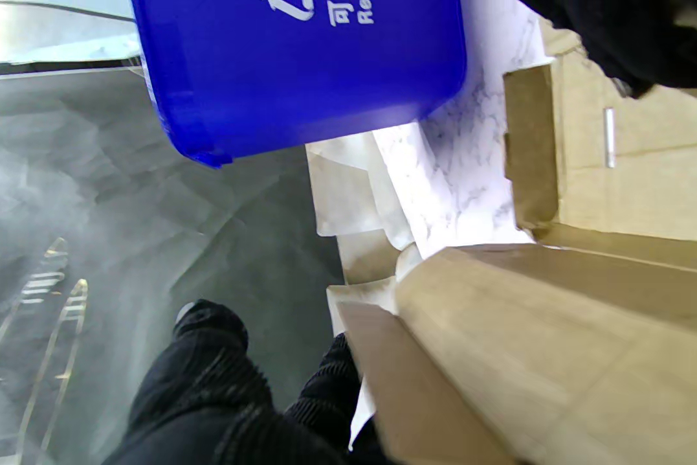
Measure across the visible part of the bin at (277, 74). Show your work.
Actual size ≈ 24.7 cm
Edges: (147, 82), (461, 82)
Apparent size = 461 − 147 = 314 px
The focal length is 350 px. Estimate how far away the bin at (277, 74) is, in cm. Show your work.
Distance from the camera = focal length × actual size / apparent size = 350 × 24.7 / 314 = 27.5 cm
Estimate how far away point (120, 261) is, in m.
0.681
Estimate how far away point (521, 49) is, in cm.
23.5
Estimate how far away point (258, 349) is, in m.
0.684
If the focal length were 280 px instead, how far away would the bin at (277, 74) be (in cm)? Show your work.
Distance from the camera = focal length × actual size / apparent size = 280 × 24.7 / 314 = 22.0 cm
